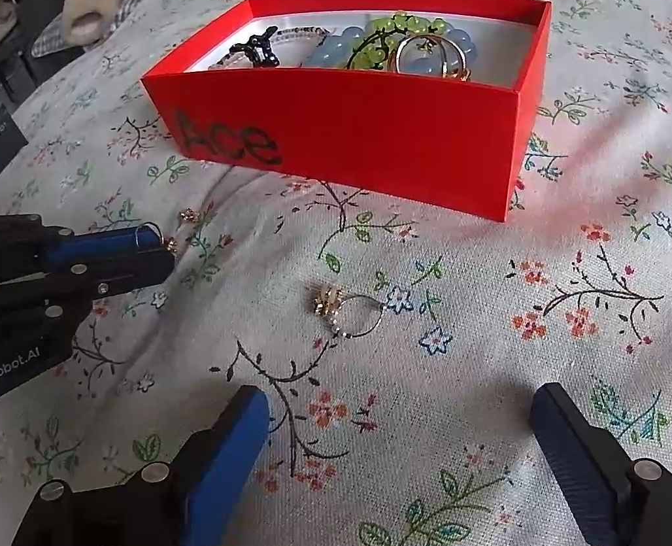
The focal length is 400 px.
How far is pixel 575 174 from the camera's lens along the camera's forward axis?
14.8cm

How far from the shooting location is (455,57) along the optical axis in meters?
0.119

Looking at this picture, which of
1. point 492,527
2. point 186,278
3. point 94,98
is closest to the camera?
point 492,527

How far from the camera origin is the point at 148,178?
0.209 metres

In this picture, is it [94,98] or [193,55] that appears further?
[94,98]

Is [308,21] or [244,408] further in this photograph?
[308,21]

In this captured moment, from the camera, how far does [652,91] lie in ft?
0.537

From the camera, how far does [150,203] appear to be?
198mm

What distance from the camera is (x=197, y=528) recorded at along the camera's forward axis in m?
0.065

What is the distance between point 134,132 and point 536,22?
24.5 cm

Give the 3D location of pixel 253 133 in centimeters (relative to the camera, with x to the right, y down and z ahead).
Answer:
(-3.7, -6.0, 16.7)

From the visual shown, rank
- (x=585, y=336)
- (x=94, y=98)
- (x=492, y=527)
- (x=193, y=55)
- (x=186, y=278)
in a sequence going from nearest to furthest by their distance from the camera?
(x=492, y=527), (x=585, y=336), (x=186, y=278), (x=193, y=55), (x=94, y=98)

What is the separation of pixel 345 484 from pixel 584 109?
0.665ft

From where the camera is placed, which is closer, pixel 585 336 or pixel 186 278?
pixel 585 336

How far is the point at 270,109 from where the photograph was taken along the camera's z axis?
0.149 metres

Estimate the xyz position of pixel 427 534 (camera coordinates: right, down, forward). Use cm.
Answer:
(2.1, 6.9, 8.8)

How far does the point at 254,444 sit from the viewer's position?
0.326 ft

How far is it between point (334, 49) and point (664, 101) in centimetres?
18.7

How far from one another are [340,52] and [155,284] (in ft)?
0.422

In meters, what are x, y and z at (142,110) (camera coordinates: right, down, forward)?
(-0.144, -0.116, 0.252)

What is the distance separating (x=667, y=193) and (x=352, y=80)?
13.9cm

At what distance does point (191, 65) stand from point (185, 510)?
0.679 feet

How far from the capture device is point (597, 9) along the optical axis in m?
0.247
